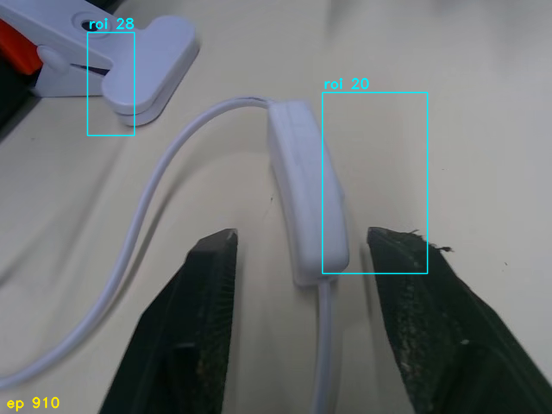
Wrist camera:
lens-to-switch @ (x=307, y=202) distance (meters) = 0.09
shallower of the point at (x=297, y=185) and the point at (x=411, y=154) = point at (x=297, y=185)
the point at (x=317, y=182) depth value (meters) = 0.09
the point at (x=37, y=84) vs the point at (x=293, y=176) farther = point at (x=37, y=84)
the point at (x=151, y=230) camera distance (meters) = 0.13
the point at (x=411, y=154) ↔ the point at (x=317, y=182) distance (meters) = 0.06
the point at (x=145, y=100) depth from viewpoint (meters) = 0.16
